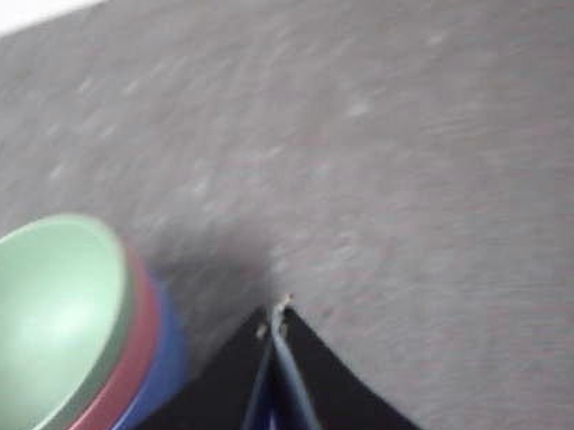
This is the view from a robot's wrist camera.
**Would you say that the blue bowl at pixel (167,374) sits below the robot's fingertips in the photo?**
yes

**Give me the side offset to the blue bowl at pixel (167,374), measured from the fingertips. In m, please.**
left 0.056

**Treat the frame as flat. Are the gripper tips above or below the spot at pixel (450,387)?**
above

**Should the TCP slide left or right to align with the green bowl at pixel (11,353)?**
left

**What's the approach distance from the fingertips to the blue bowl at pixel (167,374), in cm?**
16.5

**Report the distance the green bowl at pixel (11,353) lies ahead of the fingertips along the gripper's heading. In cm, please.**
21.8

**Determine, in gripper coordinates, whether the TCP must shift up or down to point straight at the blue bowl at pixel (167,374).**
down

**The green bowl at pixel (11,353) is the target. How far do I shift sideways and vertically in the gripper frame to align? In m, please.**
left 0.162 / down 0.159

